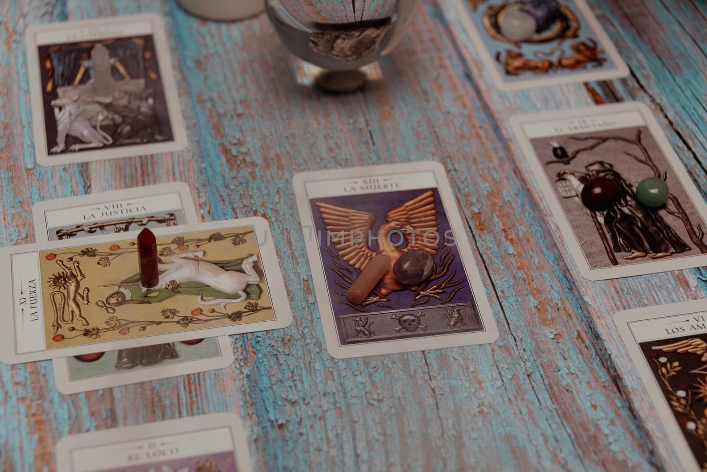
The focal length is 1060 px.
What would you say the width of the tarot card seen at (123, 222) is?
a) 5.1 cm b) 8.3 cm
b
